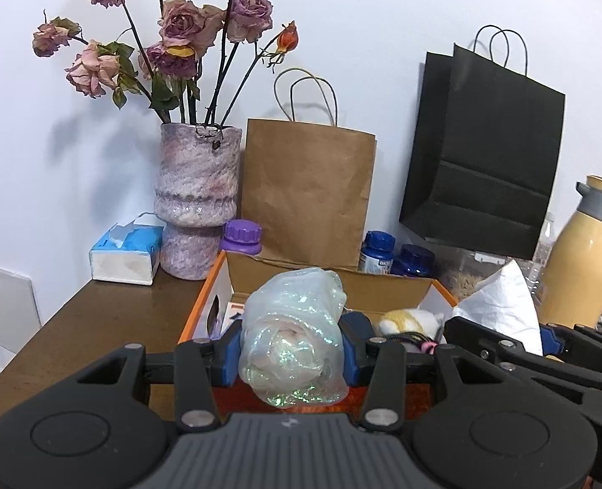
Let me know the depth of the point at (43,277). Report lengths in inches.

About 23 inches from the camera.

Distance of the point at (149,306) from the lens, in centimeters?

It's about 39 centimeters away.

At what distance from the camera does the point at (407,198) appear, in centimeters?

That's 54 centimeters.

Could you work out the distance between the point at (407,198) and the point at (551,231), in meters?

Estimated: 0.38 meters.

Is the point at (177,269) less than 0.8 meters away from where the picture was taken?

yes

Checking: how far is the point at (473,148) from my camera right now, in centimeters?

The point at (473,148) sits about 42 centimeters away.

